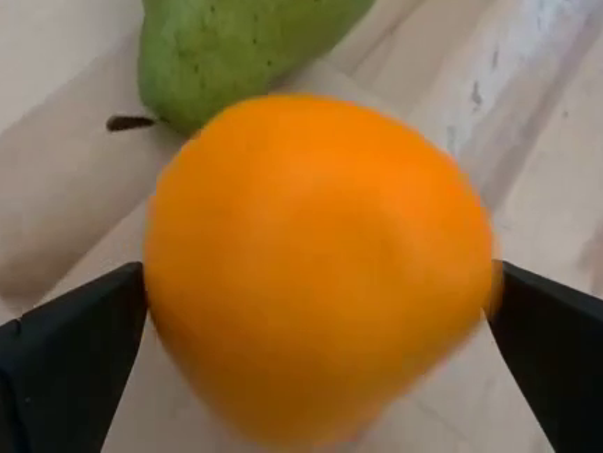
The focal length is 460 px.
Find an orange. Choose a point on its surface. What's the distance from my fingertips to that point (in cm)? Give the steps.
Where the fingertips would meet: pixel (315, 281), depth: about 10.9 cm
Orange: pixel (317, 264), depth: about 7.7 cm
Forward = object depth - fingertip depth = 7.7 - 10.9 = -3.2 cm
Right of the fingertips: about -0.3 cm
Down from the fingertips: about -0.8 cm
Total distance = sqrt(forward^2 + right^2 + down^2) = sqrt((-3.2)^2 + (-0.3)^2 + (-0.8)^2) = 3.3 cm
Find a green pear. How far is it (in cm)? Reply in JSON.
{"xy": [254, 20], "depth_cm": 11.9}
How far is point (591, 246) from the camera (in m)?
0.163
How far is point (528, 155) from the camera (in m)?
0.172
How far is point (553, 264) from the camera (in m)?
0.158
